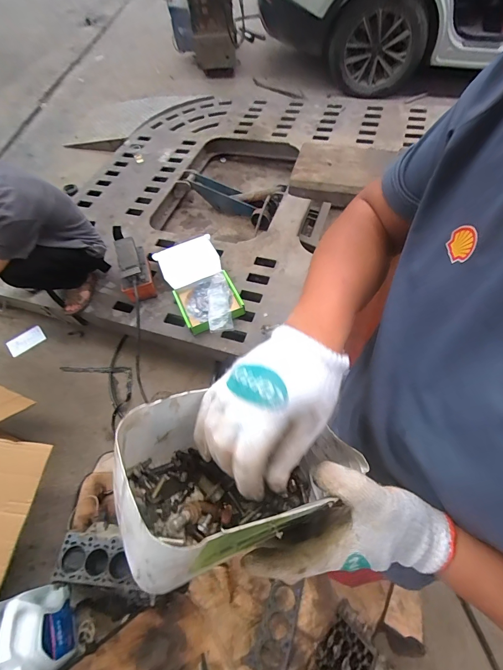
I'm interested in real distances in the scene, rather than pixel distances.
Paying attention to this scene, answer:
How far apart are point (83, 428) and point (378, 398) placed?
144.3 centimetres

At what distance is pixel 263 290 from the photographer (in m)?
1.472

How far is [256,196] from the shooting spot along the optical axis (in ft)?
6.192

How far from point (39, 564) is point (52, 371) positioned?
814mm

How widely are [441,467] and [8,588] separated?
4.817 ft

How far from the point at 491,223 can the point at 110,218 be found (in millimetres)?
2071

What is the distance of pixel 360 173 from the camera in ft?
2.290

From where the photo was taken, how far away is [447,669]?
990 mm

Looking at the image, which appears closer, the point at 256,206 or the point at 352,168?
the point at 352,168

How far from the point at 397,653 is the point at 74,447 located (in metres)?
1.377

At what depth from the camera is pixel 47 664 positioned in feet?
2.970

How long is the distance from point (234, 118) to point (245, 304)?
5.283 ft

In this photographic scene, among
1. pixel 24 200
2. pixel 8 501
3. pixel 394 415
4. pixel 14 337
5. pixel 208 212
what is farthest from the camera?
pixel 208 212

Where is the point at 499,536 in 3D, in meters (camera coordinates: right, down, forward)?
(0.183, 0.149, 0.238)

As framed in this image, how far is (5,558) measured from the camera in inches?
37.67

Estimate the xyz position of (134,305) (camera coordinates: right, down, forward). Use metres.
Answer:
(-0.551, -0.137, 1.515)

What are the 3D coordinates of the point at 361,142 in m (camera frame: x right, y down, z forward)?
(0.682, -1.194, 1.997)

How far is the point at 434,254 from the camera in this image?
282mm

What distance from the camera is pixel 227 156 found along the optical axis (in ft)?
7.447

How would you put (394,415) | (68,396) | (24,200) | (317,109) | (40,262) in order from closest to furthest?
(394,415) < (24,200) < (40,262) < (68,396) < (317,109)

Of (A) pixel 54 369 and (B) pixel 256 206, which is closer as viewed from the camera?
(A) pixel 54 369

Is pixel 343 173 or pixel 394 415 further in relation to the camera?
pixel 343 173

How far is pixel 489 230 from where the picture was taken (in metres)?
0.232
